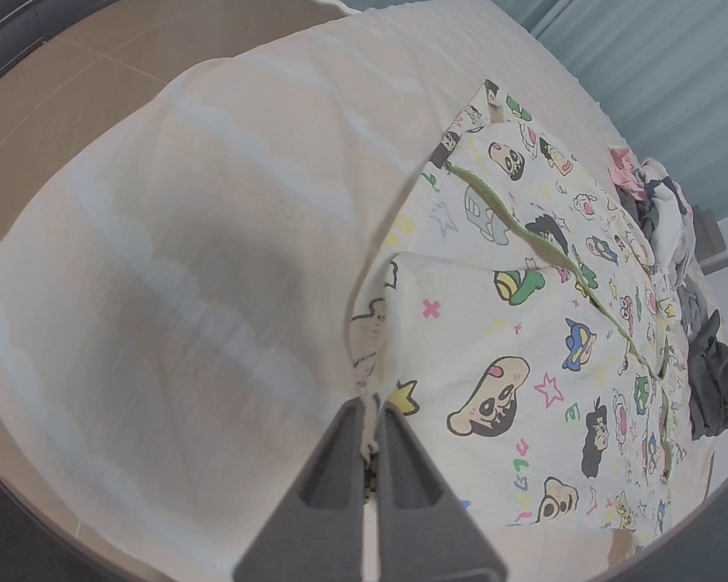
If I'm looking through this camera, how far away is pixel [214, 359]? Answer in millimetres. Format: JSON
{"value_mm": 98}
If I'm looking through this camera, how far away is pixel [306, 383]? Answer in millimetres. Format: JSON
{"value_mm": 107}
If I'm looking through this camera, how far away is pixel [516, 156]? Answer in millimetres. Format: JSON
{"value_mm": 197}
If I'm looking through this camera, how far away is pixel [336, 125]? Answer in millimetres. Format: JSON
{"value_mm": 151}
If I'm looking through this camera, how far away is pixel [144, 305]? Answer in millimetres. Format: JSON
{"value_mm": 92}
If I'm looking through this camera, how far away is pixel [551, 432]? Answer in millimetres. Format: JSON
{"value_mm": 136}
